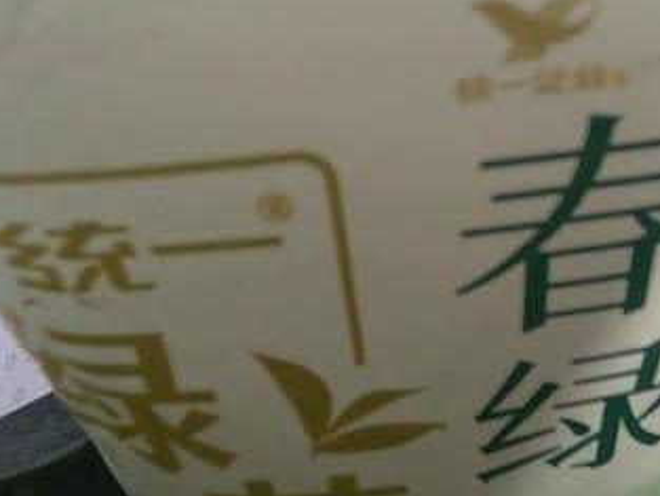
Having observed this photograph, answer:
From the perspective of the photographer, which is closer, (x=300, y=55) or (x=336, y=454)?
(x=300, y=55)

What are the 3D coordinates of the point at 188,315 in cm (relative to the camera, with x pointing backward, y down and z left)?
(-5.4, 0.4, 0.9)

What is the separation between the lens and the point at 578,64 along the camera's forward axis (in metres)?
0.042

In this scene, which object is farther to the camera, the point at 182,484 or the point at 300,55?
the point at 182,484

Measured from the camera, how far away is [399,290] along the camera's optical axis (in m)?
0.051

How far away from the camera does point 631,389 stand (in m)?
0.059

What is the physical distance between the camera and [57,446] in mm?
76

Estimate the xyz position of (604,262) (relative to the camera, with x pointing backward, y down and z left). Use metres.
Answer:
(-0.050, 0.001, -0.017)

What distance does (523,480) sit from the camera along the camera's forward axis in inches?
2.56

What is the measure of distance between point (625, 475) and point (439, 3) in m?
0.045

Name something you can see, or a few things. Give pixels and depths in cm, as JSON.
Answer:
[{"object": "slim bottle", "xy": [397, 281], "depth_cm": 5.1}]

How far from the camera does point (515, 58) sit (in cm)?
4.2

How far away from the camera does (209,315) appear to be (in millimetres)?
53

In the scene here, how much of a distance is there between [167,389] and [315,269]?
16mm

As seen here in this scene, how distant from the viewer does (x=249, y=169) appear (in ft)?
0.150

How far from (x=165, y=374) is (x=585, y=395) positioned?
30 mm

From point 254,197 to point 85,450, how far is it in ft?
0.129
